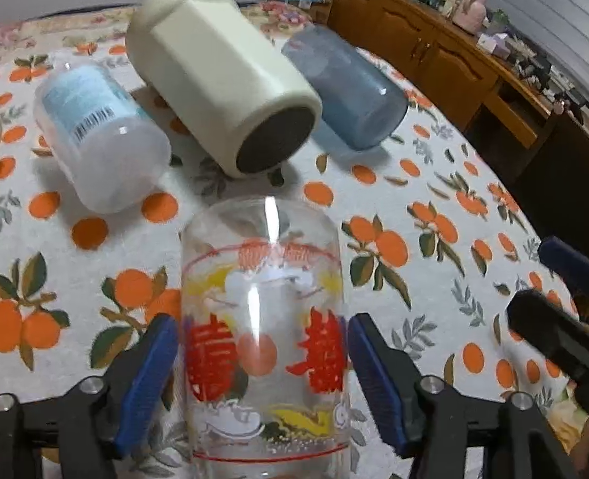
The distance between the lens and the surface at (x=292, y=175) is 21.4 cm.
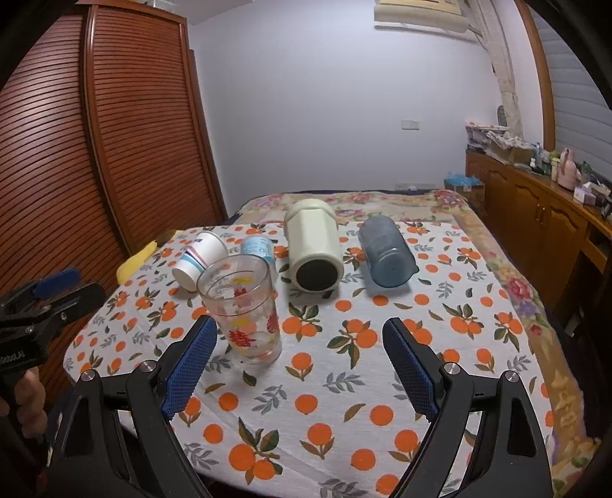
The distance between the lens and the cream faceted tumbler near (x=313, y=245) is 28.7 cm.
